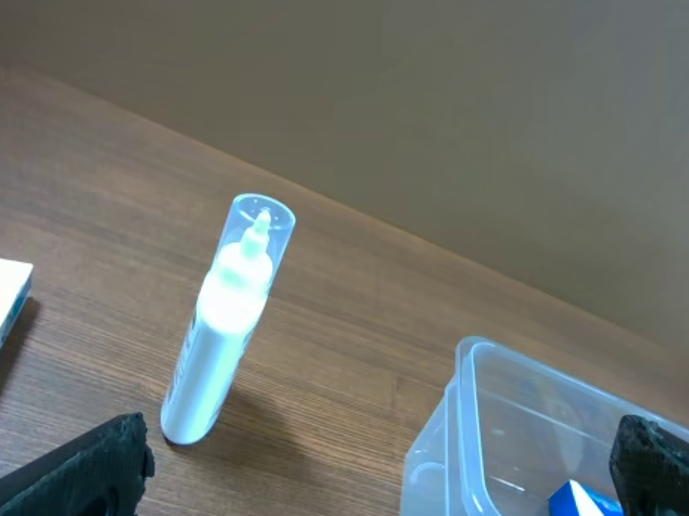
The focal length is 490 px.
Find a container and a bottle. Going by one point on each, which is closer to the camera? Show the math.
Container: pixel (517, 437), depth ≈ 31.3 cm
Bottle: pixel (261, 220), depth ≈ 22.2 cm
Comparison: 22.2 < 31.3
Closer to the camera: bottle
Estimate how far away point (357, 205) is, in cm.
60.8
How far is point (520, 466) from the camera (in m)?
0.33
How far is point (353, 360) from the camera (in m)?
0.38
